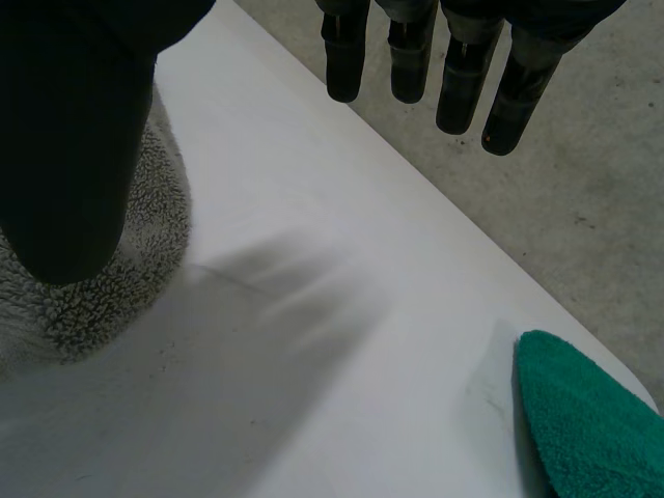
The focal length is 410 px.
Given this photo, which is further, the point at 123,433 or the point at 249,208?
the point at 249,208

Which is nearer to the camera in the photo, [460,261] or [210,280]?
[210,280]

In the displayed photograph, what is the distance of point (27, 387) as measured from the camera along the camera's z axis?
0.133 metres

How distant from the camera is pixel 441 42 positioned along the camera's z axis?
61.1cm

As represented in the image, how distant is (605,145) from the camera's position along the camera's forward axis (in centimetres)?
54.6

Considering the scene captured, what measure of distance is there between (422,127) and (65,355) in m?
0.608

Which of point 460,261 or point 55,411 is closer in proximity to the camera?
point 55,411

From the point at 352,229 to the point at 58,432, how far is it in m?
0.262

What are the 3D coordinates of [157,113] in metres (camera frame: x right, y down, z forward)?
(-0.125, -0.097, 0.298)

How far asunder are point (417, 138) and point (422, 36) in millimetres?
558

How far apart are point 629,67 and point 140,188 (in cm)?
59.9

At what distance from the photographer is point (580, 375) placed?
32.4 cm

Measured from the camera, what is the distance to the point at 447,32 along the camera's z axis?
60.4 cm

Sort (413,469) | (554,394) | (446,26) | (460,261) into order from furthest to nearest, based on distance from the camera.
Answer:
(446,26) → (460,261) → (554,394) → (413,469)

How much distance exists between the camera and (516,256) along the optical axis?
631 mm

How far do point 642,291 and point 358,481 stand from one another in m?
0.572

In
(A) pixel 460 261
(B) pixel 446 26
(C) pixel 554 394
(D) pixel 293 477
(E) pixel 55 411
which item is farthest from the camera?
(B) pixel 446 26

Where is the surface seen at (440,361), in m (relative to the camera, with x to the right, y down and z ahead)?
(0.080, 0.083, 0.291)

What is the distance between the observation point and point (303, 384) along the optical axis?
20.3 centimetres

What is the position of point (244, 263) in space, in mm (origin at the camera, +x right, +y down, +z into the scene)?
(-50, 10, 241)

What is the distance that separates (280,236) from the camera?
28.3 centimetres

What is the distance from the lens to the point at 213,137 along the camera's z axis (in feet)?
1.064

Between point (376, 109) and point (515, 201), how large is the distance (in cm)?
26.7
